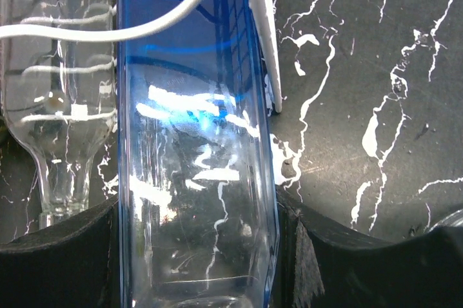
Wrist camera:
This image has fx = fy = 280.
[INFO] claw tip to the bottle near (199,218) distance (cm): 5
